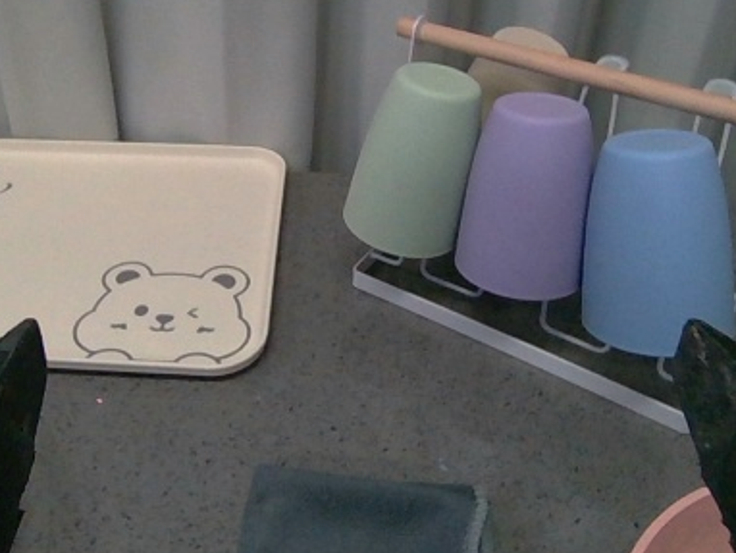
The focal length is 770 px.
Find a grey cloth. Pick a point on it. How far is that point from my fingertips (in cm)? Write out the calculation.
Where the fingertips would meet: at (342, 340), depth ≈ 10.0 cm
Grey cloth: at (334, 548), depth ≈ 36.5 cm
Forward = object depth − fingertip depth = 36.5 − 10.0 = 26.5 cm
Right of the fingertips ≈ 1.7 cm
Down from the fingertips ≈ 15.9 cm
Straight-line distance = √(forward² + right² + down²) = √(26.5² + 1.7² + 15.9²) = 31.0 cm
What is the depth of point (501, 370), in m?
0.48
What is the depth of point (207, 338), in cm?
49.8
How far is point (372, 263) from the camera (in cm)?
55.5
